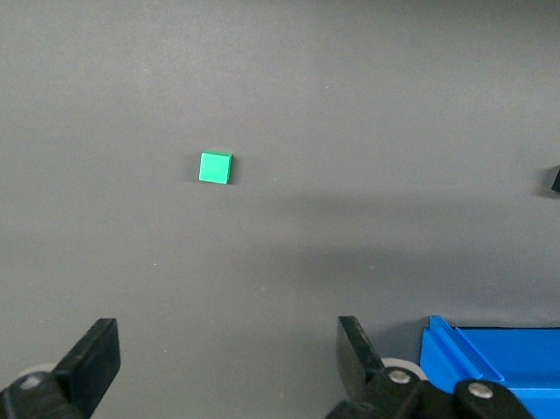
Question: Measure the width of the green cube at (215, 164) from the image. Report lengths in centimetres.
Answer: 4.1

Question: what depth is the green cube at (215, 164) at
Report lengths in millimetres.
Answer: 485

